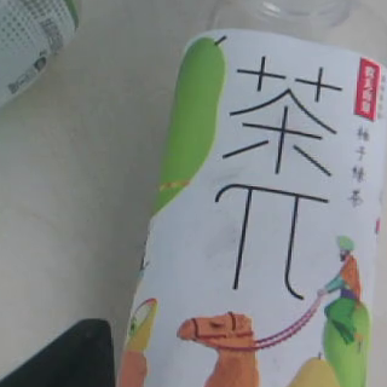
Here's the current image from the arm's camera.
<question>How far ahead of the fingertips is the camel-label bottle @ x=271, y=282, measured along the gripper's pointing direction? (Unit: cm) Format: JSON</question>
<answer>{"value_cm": 2.1}</answer>
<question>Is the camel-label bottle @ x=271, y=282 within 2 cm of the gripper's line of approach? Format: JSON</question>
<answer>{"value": true}</answer>
